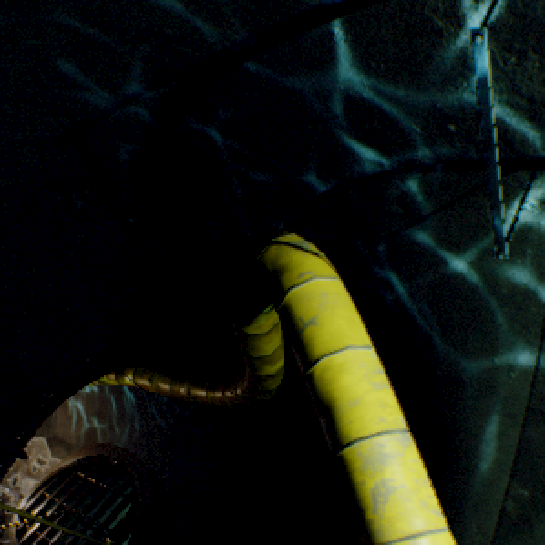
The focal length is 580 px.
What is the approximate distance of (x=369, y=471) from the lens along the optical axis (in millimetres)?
2666

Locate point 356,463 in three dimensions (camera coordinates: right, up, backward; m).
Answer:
(0.40, -0.94, -2.72)

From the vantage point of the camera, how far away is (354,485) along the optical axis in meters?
2.70

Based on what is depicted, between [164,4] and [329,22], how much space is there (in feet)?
2.66

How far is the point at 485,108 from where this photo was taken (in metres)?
2.09

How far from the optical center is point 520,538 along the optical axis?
3266mm

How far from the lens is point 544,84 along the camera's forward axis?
2.49m

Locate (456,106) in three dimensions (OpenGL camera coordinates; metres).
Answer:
(0.75, 0.64, -2.73)

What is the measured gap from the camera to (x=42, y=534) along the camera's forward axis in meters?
9.67

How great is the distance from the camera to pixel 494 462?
3429 mm

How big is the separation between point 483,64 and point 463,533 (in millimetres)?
2689

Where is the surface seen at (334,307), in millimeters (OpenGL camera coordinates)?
(321, -225, -3228)

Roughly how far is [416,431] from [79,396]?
939cm

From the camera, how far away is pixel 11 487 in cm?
1177

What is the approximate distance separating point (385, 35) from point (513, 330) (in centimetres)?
170

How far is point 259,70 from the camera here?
3.02m
